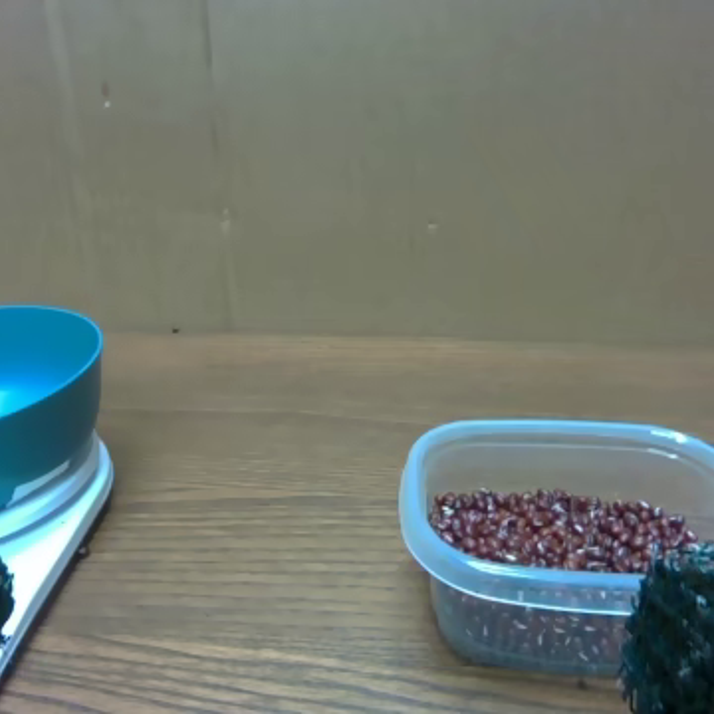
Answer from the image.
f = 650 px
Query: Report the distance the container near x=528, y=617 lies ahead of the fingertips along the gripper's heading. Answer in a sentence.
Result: In the pointing direction, the distance still to close between the jaws and the container near x=528, y=617 is 11.7 centimetres.
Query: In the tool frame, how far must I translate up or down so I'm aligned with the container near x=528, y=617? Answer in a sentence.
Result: The up/down offset of the container near x=528, y=617 from the tool axis, in the gripper frame, is 13.0 centimetres down.
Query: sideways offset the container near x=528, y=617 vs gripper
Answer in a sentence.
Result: With respect to the gripper tips, the lateral displacement of the container near x=528, y=617 is 7.9 centimetres to the right.
